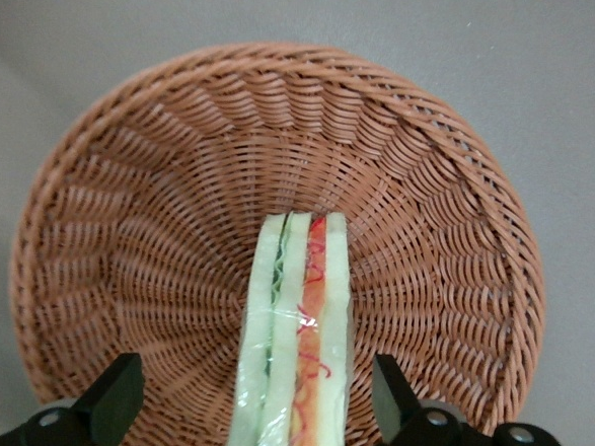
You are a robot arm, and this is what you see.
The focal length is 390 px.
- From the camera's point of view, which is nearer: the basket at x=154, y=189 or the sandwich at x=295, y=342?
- the sandwich
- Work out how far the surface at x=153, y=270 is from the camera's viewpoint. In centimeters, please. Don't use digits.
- twenty-six centimetres
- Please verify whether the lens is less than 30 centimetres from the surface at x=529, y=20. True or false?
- true
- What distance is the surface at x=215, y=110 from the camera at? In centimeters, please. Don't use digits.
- twenty-two centimetres
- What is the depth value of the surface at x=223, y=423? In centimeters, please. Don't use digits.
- twenty-seven centimetres
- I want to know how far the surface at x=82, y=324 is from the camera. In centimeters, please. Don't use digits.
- twenty-five centimetres
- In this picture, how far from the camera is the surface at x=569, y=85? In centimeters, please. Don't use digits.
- twenty-four centimetres
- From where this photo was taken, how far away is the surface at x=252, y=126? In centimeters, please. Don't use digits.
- twenty-four centimetres
